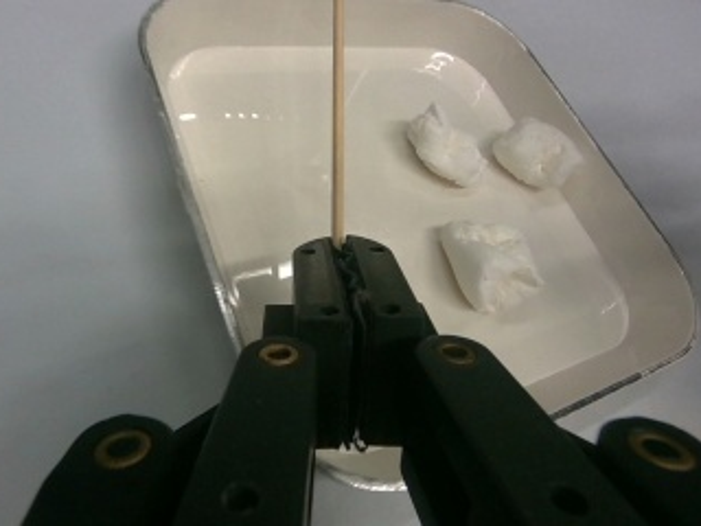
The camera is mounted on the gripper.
Operator: how wide would u say the white cotton wad at x=485, y=248 is
Robot: 0.9 inches.
Operator: Please tell me the depth of the shallow white tray at x=237, y=53 as seen from the camera.
Robot: 6.4 inches.
Operator: Need depth of the white cotton wad at x=485, y=248 from the camera.
Robot: 5.5 inches.
